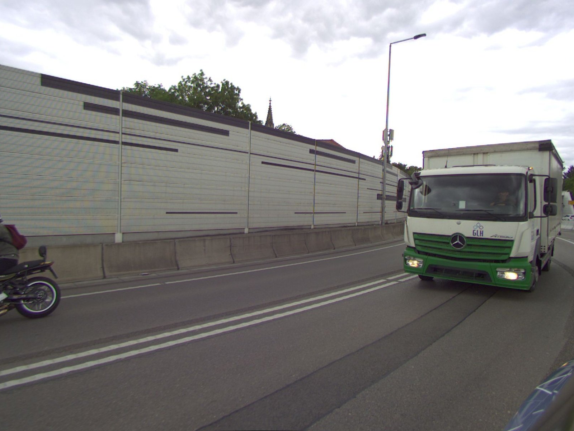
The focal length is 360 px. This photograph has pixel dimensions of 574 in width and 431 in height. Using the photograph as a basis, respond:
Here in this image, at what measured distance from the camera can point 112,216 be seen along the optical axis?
395 inches

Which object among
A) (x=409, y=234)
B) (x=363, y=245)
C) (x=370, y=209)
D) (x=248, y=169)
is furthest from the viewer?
(x=370, y=209)

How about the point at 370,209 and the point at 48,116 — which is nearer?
the point at 48,116

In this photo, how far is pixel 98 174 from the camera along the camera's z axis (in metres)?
9.70

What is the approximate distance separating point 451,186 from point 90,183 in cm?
941

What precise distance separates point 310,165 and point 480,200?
936 cm

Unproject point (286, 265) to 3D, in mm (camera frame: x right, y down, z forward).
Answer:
(-19, 1463, 10870)

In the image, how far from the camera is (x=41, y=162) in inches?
344

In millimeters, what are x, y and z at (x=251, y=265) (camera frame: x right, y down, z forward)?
(-1110, 1485, 10949)

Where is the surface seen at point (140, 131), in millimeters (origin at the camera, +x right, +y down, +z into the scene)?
(-4461, -2435, 10478)

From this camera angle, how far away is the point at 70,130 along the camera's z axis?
9156 millimetres

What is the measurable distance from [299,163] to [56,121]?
32.2 ft

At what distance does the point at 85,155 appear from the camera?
31.0ft

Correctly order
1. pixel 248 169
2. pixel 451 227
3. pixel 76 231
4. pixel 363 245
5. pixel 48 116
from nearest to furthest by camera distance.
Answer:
pixel 451 227 → pixel 48 116 → pixel 76 231 → pixel 248 169 → pixel 363 245

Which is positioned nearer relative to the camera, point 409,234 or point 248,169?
point 409,234

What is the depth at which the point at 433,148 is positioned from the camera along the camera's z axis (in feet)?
30.4

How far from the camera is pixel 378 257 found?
42.7 feet

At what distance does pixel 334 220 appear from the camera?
749 inches

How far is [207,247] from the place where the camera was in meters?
10.8

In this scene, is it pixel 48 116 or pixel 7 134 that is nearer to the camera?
pixel 7 134

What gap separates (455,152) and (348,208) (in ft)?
37.8

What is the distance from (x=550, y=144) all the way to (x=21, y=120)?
1202cm

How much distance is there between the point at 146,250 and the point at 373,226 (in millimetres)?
13502
